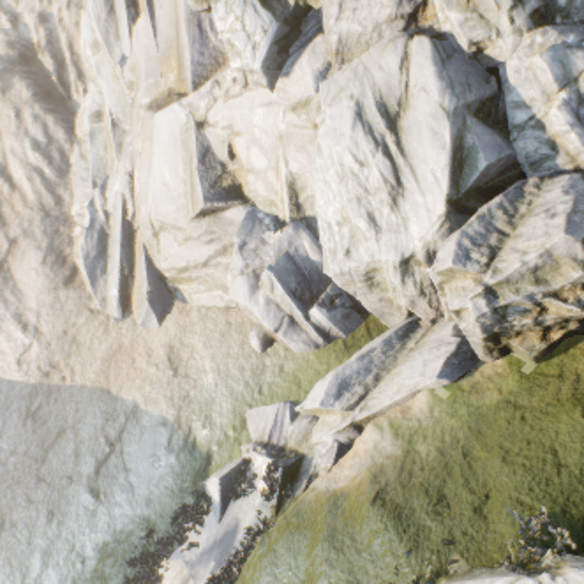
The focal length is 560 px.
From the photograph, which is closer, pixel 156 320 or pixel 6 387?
pixel 156 320

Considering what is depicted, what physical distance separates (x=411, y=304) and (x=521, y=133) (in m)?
4.58

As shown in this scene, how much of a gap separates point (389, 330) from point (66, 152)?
21.9 m

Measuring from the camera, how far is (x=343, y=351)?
1580 cm

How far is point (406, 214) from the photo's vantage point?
43.0 feet

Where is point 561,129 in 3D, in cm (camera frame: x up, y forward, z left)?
(330, 1142, -554)

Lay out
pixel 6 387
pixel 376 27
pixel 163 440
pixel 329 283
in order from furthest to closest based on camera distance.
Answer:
pixel 6 387
pixel 163 440
pixel 329 283
pixel 376 27

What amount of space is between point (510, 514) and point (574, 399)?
239cm

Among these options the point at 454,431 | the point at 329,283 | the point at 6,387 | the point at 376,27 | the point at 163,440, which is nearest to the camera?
the point at 454,431

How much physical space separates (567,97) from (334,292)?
754 centimetres

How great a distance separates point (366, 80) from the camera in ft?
47.8

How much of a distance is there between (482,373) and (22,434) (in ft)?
62.0

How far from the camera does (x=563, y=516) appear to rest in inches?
331

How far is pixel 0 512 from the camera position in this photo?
21248mm

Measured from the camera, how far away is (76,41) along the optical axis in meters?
31.5

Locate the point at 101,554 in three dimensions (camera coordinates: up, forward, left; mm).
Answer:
(-8163, 17497, 5862)

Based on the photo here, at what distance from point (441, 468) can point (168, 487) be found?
9.75m

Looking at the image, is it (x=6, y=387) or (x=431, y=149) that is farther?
(x=6, y=387)

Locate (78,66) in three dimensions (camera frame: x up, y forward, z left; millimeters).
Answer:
(11893, 30802, 11226)

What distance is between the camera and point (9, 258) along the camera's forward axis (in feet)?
93.7

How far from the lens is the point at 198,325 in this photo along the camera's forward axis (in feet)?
67.7

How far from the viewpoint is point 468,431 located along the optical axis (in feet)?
36.0

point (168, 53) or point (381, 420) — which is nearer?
point (381, 420)
